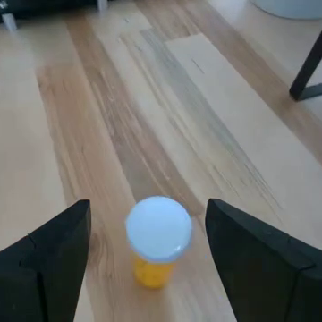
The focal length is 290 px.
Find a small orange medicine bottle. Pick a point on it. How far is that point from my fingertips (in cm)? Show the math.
Where the fingertips would meet: pixel (150, 211), depth ≈ 10.9 cm
Small orange medicine bottle: pixel (158, 237), depth ≈ 11.2 cm
Ahead = object depth - fingertip depth = 11.2 - 10.9 = 0.3 cm
Right of the fingertips ≈ 0.4 cm
Down from the fingertips ≈ 1.1 cm
Distance = sqrt(ahead^2 + right^2 + down^2) = sqrt(0.3^2 + 0.4^2 + 1.1^2) = 1.2 cm
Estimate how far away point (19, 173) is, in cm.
20.6
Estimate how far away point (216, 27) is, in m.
0.306
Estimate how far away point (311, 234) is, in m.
0.171
